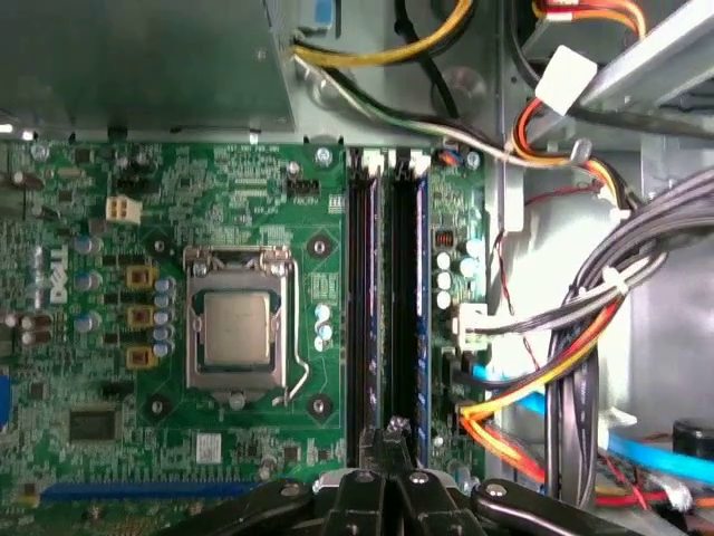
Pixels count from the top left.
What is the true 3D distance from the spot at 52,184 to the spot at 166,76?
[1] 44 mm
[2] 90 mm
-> 2
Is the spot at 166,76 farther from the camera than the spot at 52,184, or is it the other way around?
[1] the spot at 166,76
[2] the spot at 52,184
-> 2
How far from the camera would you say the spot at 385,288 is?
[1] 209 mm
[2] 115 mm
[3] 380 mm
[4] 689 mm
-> 1
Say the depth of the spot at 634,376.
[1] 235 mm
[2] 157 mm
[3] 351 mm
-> 1
